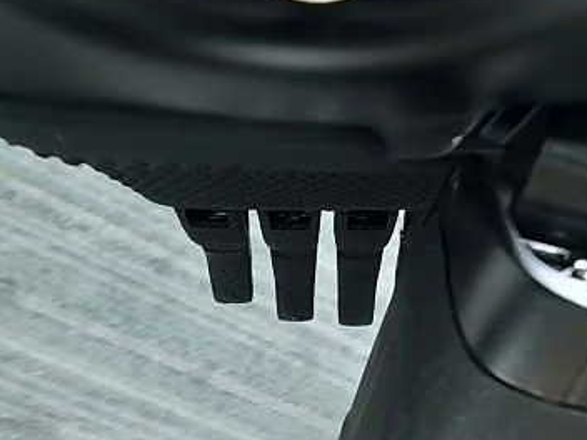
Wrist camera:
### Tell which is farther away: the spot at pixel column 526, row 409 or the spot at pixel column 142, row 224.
the spot at pixel column 142, row 224

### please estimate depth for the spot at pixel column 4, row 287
approximately 584 mm

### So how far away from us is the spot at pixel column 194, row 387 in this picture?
approximately 589 mm

